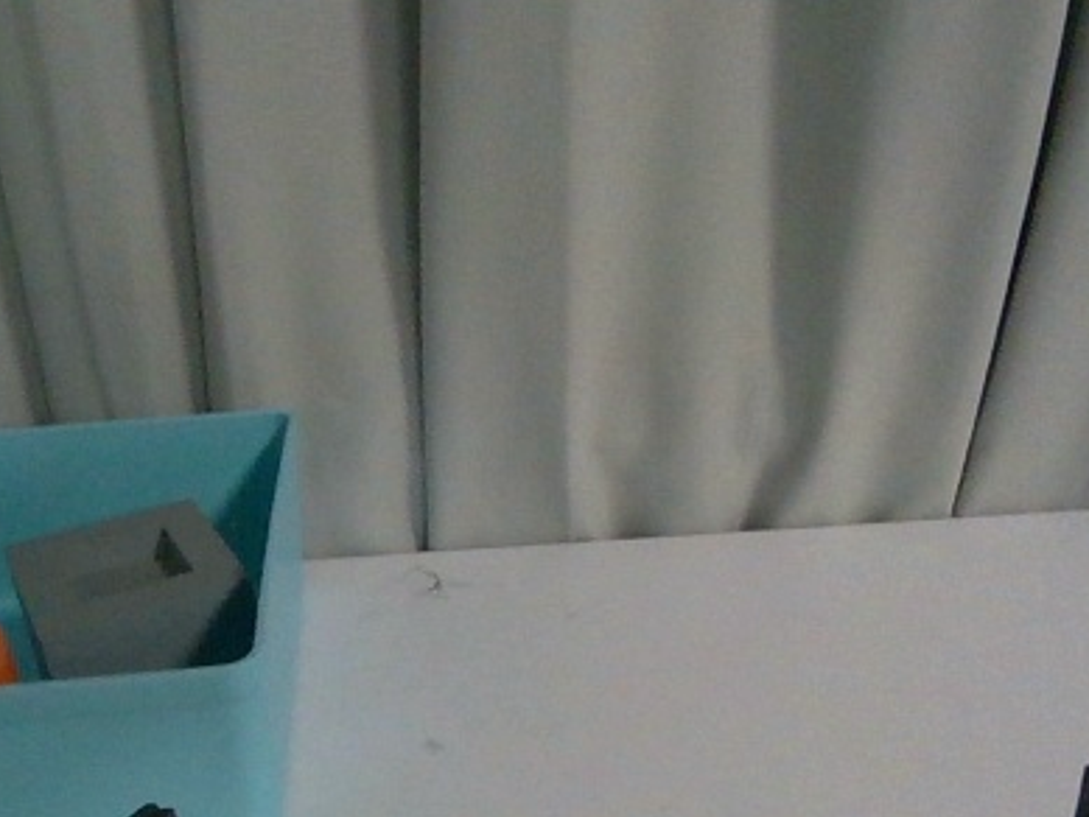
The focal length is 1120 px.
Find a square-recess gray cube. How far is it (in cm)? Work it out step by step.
Location: (141, 591)
Endpoints: (30, 625), (242, 570)
Apparent size = √((242 - 30)² + (625 - 570)²) = 219 px
Physical size ≈ 8.8 cm
Depth = focal length · physical size / apparent size = 1120 · 8.8 / 219 = 45.0 cm
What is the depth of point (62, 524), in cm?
60.6
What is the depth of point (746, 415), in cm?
64.4
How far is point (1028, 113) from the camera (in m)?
0.530
